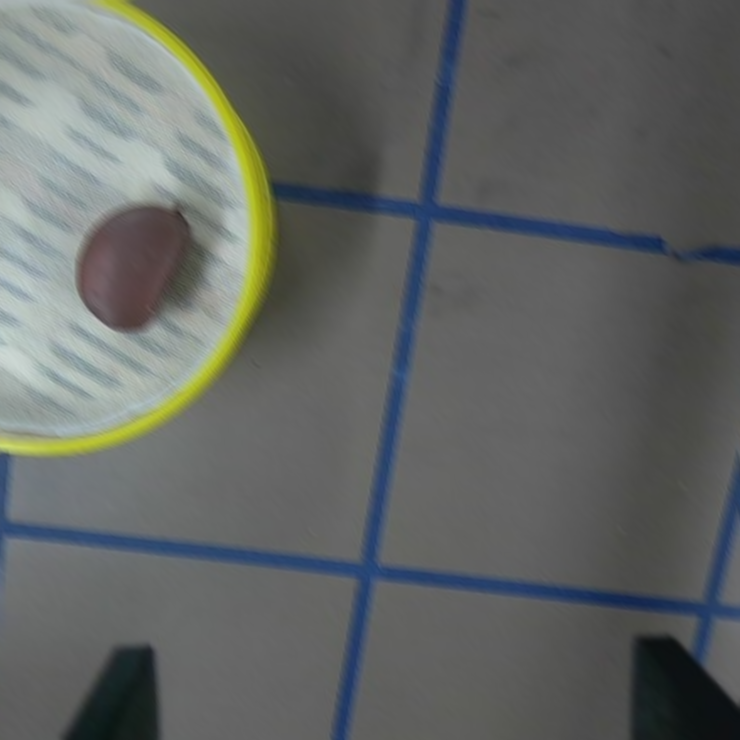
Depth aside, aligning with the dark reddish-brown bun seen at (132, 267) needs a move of 108 millimeters left and 82 millimeters up.
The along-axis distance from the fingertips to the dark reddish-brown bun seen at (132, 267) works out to 228 millimeters.
